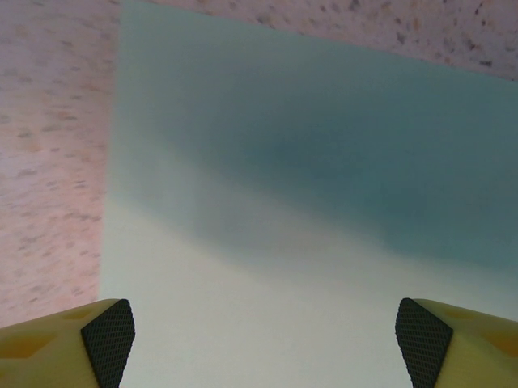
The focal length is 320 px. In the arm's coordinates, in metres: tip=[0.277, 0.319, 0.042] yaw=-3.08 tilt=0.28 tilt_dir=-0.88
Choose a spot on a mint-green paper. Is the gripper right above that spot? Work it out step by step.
Mint-green paper: pixel (308, 161)
Spot straight below the gripper: (277, 268)
Offset right in the image ~ 0.011 m
Offset up in the image ~ 0.041 m
Image right, in the arm's axes = (cos(yaw), sin(yaw)) = (cos(-3.08), sin(-3.08)) = (-0.998, -0.062)
Image up, in the arm's axes = (-sin(yaw), cos(yaw)) = (0.062, -0.998)
Move = offset right * image right + offset up * image up = 0.011 * (-0.998, -0.062) + 0.041 * (0.062, -0.998) = (-0.008, -0.042) m
Goal = tip + move = (0.277, 0.319) + (-0.008, -0.042) = (0.269, 0.277) m
Length of the move = sqrt((-0.008)**2 + (-0.042)**2) = 0.043 m
Lined up (within 0.02 m)? 0.043 >= 0.02, so no
